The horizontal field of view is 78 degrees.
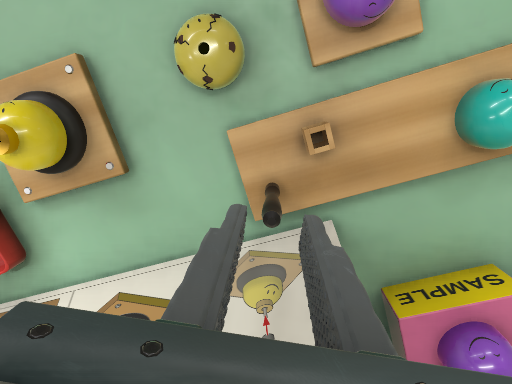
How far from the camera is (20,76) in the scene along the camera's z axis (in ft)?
0.903

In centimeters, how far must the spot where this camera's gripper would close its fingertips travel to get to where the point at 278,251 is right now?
9.3

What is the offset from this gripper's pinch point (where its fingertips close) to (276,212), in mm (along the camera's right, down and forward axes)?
(3, -9, 8)

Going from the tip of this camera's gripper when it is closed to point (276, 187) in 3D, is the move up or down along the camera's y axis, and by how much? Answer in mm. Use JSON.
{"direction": "up", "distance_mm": 27}

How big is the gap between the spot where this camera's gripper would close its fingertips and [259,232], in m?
0.110

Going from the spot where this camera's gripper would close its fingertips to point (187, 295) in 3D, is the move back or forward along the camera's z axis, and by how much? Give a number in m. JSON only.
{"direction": "back", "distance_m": 0.104}

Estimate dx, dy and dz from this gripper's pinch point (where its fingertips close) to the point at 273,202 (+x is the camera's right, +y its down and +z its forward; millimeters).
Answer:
(2, -15, 24)

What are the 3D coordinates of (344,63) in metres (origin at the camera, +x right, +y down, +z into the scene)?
(0.076, -0.110, 0.269)

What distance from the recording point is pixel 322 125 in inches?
9.82

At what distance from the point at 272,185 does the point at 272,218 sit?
73 millimetres

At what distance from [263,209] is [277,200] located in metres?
0.019

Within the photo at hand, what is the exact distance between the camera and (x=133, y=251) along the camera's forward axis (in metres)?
0.328

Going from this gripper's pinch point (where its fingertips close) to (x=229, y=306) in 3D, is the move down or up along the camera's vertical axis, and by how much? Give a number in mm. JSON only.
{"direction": "down", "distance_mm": 75}

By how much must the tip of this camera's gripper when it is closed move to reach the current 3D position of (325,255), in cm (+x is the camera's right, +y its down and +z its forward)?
(2.1, 0.7, -6.1)

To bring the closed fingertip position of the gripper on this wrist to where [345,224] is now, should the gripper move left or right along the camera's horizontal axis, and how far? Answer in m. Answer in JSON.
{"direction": "right", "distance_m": 0.076}

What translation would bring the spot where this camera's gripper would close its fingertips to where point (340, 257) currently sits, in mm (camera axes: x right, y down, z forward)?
(28, 8, -60)

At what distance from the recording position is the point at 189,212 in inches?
12.33

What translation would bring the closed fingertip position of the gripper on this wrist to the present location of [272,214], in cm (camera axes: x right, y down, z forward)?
(0.0, -0.7, 0.7)

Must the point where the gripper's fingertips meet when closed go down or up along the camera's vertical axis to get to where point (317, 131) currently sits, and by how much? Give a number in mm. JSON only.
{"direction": "up", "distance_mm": 71}
